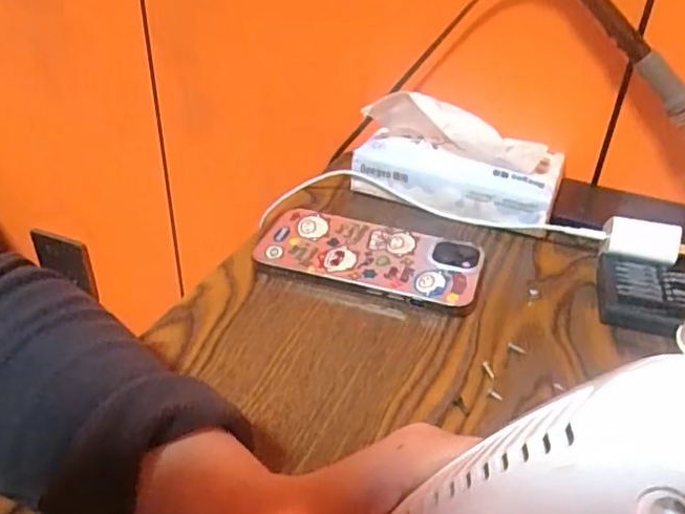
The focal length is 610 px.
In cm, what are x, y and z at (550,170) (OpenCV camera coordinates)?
(15.6, -6.5, 45.2)

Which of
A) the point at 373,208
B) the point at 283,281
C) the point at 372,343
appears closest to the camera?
the point at 372,343

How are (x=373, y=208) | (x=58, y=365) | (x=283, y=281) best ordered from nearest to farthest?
(x=58, y=365), (x=283, y=281), (x=373, y=208)

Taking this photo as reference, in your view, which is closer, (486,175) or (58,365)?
(58,365)

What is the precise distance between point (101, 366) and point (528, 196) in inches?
11.80

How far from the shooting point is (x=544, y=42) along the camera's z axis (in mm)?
474

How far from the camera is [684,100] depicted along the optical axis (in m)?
0.393

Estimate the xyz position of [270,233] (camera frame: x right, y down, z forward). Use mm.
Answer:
(-49, -16, 421)

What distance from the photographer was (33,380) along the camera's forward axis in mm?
247

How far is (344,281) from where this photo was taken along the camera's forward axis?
38.8 cm

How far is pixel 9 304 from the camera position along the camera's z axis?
26.9 cm

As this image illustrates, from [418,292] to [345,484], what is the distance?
8.29 inches

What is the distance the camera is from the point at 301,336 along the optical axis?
353 mm

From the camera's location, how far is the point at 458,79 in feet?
1.682

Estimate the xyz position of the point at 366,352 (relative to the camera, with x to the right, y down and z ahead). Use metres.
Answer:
(0.014, 0.054, 0.346)

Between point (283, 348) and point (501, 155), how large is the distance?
0.687 ft

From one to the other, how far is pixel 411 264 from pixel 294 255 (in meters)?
0.077

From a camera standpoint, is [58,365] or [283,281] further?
[283,281]

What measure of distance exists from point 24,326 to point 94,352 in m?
0.032

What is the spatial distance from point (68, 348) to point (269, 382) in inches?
4.04

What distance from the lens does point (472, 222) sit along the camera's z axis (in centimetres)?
45.3

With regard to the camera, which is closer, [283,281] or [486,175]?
[283,281]

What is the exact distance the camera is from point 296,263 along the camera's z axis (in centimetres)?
39.6
